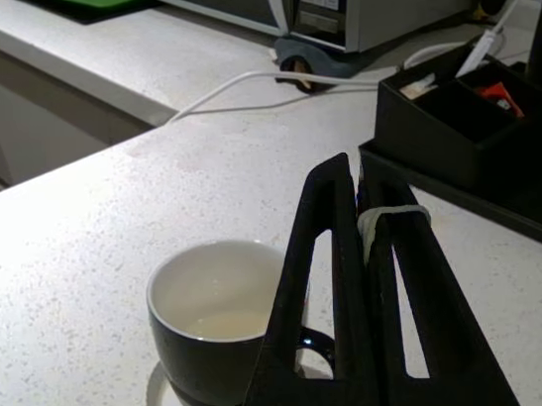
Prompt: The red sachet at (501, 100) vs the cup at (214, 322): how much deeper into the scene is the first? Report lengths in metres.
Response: 0.284 metres

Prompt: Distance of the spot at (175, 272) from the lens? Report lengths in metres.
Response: 0.389 metres

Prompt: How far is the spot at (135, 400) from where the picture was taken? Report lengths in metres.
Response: 0.426 metres

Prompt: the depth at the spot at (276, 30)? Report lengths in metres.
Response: 0.920 metres

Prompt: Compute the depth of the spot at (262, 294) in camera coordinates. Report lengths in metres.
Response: 0.391 metres

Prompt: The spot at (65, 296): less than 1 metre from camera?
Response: yes

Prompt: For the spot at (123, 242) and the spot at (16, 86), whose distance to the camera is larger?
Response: the spot at (16, 86)

